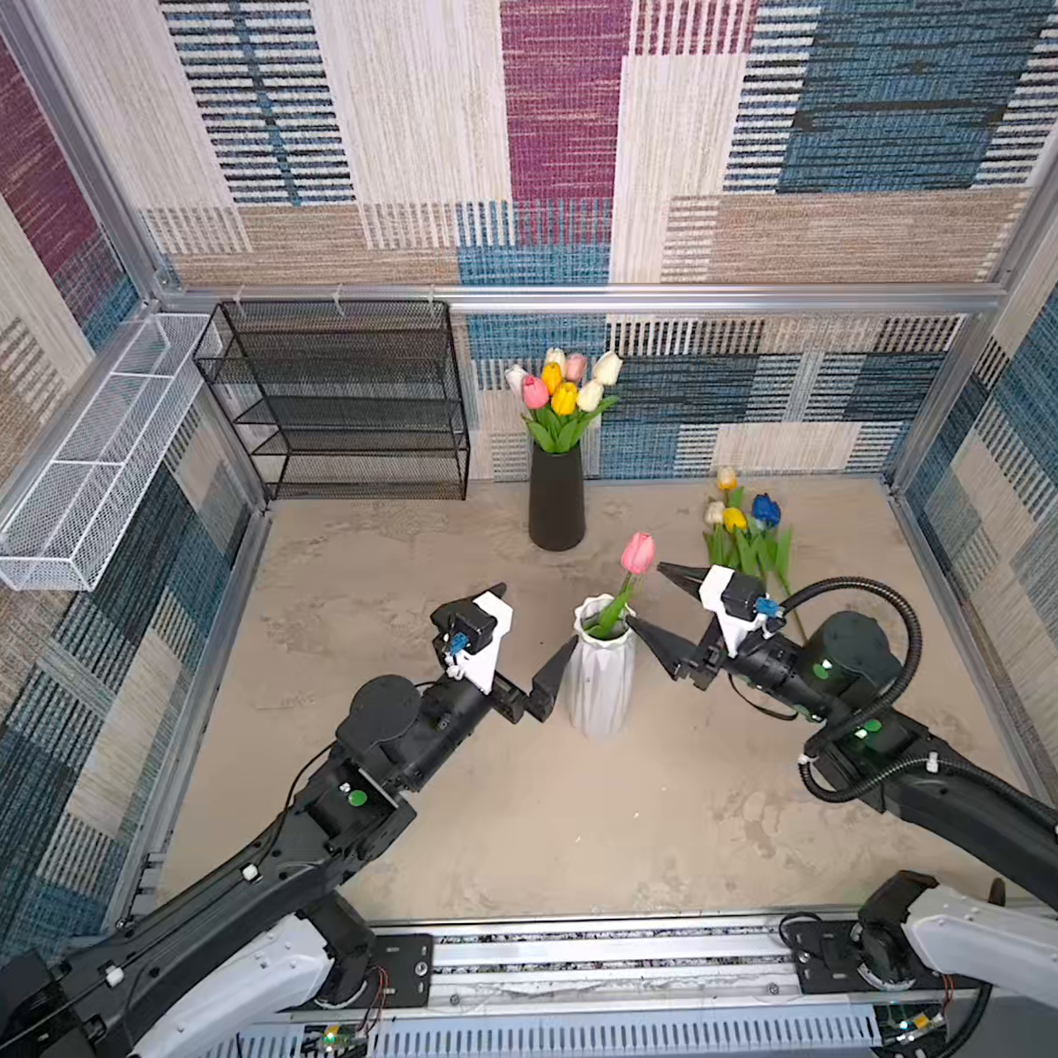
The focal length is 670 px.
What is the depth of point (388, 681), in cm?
54.6
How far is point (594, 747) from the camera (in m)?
0.917
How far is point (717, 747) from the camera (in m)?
0.934
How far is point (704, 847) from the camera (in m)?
0.837
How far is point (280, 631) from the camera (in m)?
1.043
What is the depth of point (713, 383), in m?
1.137
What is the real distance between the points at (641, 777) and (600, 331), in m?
0.668
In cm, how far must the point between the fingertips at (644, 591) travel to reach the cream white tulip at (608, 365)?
38.9
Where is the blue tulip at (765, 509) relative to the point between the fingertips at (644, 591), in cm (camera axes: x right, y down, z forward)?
26.6, -11.1, 45.2
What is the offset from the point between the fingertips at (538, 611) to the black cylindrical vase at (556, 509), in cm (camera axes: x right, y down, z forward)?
1.9, -13.1, 43.6
